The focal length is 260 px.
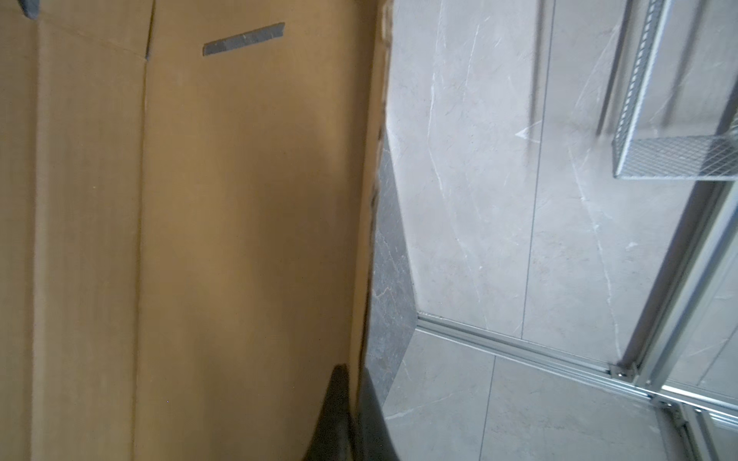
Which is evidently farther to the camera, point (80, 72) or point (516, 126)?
point (516, 126)

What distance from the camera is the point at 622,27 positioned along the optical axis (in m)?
0.286

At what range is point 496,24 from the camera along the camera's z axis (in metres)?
0.335

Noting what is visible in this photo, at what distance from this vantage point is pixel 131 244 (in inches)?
6.72

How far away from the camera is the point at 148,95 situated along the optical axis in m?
0.165

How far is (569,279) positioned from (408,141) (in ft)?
1.201

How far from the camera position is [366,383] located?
81mm

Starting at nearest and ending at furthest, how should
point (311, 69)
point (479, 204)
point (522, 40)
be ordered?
1. point (311, 69)
2. point (522, 40)
3. point (479, 204)

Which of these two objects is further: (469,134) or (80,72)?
(469,134)

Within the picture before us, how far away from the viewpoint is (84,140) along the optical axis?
0.150 meters

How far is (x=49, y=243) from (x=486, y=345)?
2.357ft

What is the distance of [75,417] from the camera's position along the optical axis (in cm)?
15.5

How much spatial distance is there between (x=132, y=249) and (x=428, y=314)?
0.657 m

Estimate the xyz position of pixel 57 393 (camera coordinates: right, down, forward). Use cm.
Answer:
(-17.0, 8.8, 14.9)

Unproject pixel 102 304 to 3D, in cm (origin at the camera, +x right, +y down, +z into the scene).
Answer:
(-15.7, 4.3, 16.2)

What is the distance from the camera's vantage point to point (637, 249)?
1.260ft

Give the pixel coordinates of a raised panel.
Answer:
(239, 200)

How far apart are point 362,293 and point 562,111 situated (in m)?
0.418
